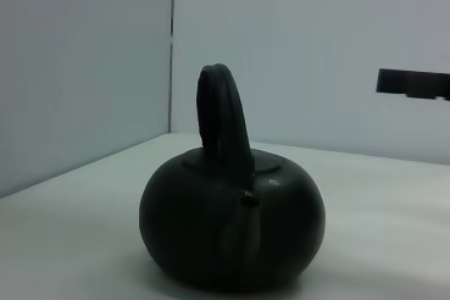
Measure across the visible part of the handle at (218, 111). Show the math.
Actual size ≈ 8.5 cm
Endpoints: (208, 65), (235, 184)
Size in pixels = √((235 - 208)² + (184 - 65)²) = 122 px
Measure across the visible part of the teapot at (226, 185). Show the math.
Actual size ≈ 11.9 cm
Endpoints: (171, 159), (323, 232)
Size in pixels = √((323 - 171)² + (232 - 159)²) = 169 px
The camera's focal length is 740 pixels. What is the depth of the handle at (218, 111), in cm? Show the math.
Depth = focal length × actual size / size in pixels = 740 × 8.5 / 122 = 51.6 cm
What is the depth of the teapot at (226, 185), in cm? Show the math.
Depth = focal length × actual size / size in pixels = 740 × 11.9 / 169 = 52.1 cm
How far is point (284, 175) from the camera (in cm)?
51.6
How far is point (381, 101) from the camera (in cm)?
88.9
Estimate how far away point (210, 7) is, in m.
0.97
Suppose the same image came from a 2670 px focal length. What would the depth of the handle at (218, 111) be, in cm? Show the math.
Depth = focal length × actual size / size in pixels = 2670 × 8.5 / 122 = 186.0 cm
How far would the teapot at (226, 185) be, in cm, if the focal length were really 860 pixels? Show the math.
Depth = focal length × actual size / size in pixels = 860 × 11.9 / 169 = 60.6 cm
